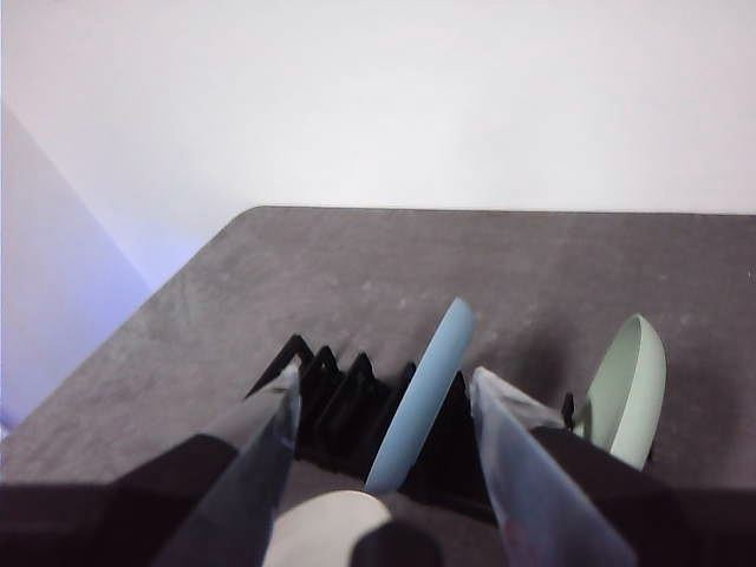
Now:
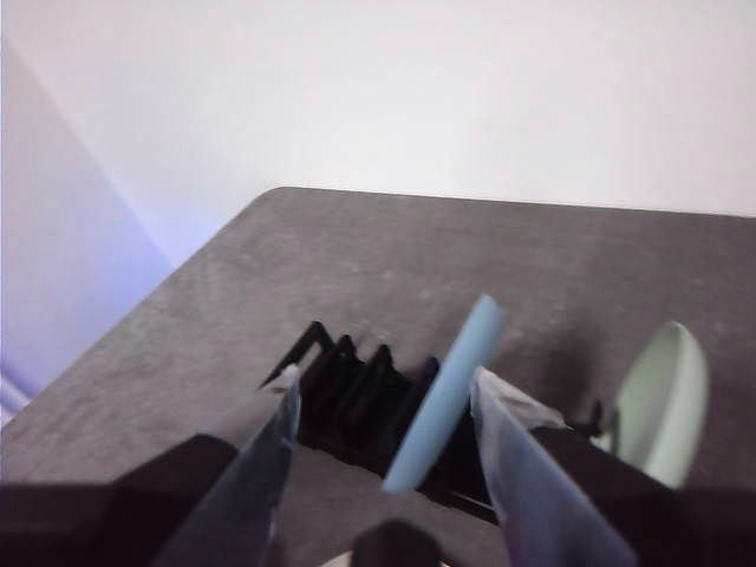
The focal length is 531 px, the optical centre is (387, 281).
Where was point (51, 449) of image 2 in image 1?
[34, 477]
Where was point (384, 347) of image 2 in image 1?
[364, 356]
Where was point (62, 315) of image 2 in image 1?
[42, 345]
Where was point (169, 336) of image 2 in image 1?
[150, 358]
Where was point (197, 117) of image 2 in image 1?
[172, 141]
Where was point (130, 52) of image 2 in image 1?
[103, 80]
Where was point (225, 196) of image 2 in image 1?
[203, 218]
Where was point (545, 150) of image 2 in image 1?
[511, 158]
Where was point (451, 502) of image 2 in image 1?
[434, 503]
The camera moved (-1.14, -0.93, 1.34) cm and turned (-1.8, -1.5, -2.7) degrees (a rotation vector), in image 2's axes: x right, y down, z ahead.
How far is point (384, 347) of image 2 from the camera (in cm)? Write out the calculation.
Match in image 1: (364, 356)
Lens distortion: small
Without the rotation = (364, 356) rotated by (1.8, 1.5, 2.7) degrees = (375, 338)
Parallax in x = 375 - 384 = -9 px, too small to triangulate
Estimated depth ≈ 58.1 cm
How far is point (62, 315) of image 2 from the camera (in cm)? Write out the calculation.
Match in image 1: (42, 345)
Lens distortion: small
Without the rotation = (42, 345) rotated by (1.8, 1.5, 2.7) degrees = (60, 312)
Parallax in y = 312 - 315 = -3 px, too small to triangulate
Estimated depth ≈ 135.6 cm
